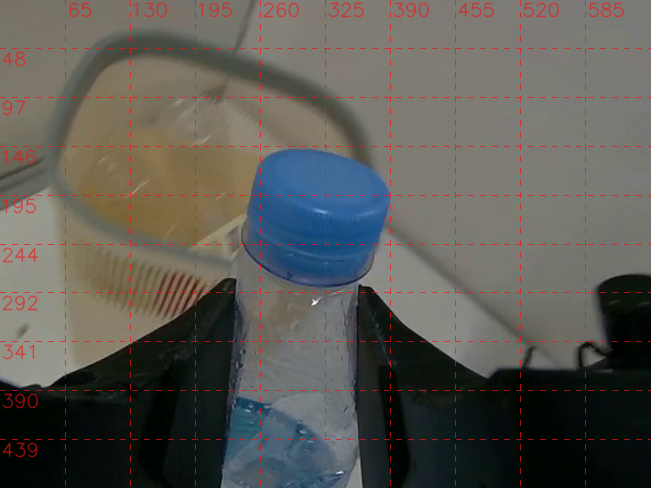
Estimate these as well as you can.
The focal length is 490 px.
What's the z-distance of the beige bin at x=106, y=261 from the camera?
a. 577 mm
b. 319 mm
b
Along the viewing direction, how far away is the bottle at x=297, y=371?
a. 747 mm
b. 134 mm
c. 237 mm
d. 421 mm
b
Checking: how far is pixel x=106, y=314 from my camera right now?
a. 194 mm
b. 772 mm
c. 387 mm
c
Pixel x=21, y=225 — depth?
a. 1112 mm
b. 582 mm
b
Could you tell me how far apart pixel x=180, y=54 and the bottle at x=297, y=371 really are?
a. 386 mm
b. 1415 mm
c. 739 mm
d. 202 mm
a
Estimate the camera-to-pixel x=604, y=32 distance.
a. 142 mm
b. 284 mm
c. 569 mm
c
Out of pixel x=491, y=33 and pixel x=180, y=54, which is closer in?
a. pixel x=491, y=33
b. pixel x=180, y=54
b
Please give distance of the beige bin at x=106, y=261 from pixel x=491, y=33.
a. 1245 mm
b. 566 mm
b
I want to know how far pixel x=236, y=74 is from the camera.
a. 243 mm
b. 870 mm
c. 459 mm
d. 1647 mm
c
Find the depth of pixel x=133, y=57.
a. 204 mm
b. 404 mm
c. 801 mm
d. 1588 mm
b
